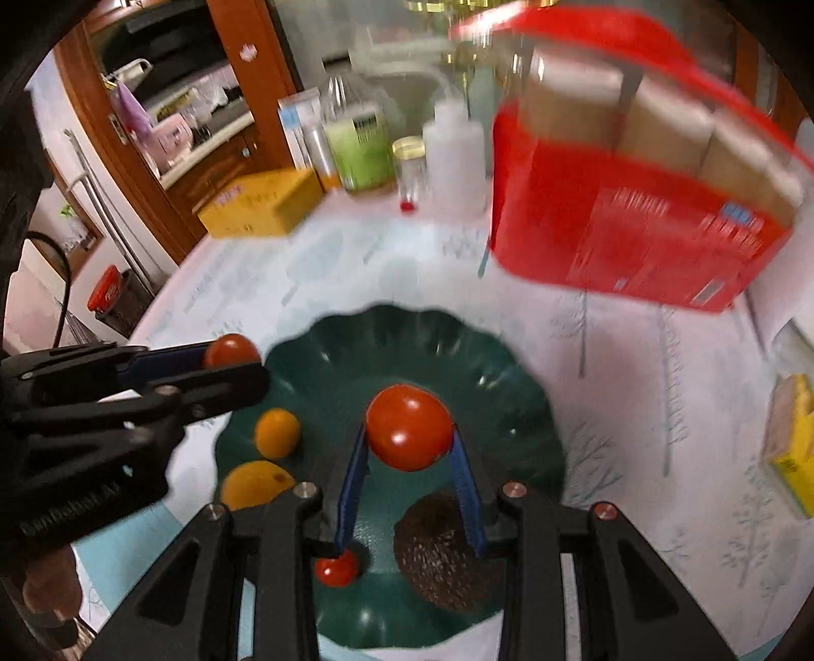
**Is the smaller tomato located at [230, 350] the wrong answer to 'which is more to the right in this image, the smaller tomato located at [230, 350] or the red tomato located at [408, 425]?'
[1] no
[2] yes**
2

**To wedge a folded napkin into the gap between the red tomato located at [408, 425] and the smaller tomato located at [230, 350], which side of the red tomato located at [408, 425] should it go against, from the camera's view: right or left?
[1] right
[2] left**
2

